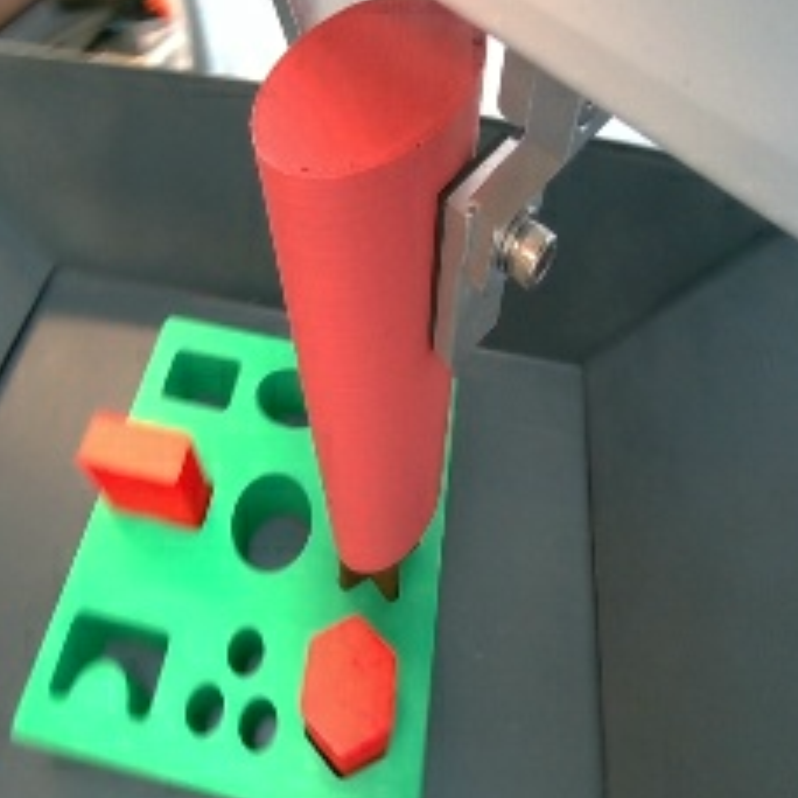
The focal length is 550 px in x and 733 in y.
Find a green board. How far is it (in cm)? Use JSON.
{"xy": [173, 656], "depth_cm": 32.2}
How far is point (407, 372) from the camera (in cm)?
14.3
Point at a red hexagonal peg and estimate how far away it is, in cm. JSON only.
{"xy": [348, 687], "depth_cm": 26.9}
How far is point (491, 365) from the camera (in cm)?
47.8
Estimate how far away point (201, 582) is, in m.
0.341
